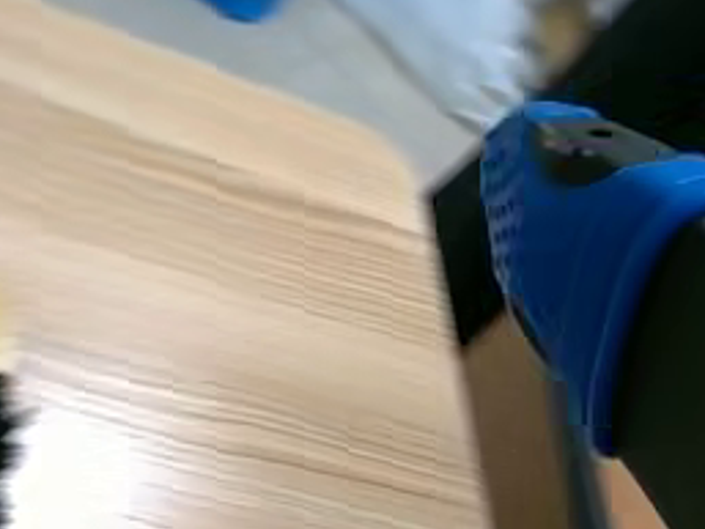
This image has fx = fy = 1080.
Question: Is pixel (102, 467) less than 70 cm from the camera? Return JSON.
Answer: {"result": true}

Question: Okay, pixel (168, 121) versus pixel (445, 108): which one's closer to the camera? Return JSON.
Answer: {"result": "pixel (168, 121)"}

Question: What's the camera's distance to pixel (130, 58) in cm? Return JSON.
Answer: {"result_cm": 55.6}

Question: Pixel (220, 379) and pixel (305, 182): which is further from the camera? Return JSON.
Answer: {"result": "pixel (305, 182)"}

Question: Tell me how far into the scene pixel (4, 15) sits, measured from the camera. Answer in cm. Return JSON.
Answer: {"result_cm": 51.8}

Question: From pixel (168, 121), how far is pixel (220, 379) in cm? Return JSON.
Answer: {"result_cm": 14.9}

